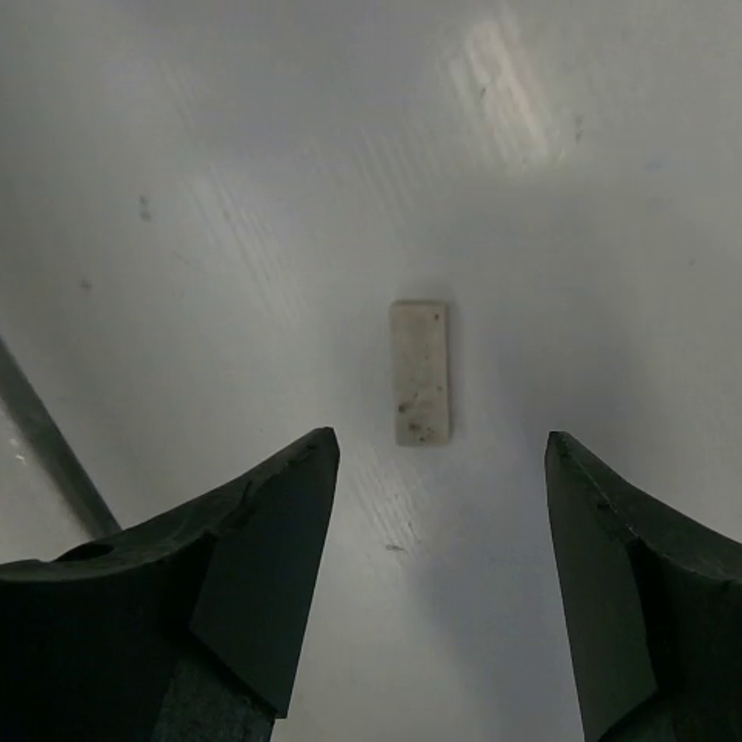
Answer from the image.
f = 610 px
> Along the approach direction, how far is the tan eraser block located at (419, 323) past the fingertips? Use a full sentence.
The axial distance from the jaws to the tan eraser block located at (419, 323) is 6.9 cm.
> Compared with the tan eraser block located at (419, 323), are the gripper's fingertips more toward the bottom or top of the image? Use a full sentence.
The gripper's fingertips are closer to the bottom edge than the tan eraser block located at (419, 323).
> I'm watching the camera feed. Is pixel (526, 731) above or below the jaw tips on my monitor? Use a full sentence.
In the photo, pixel (526, 731) is below the jaw tips.
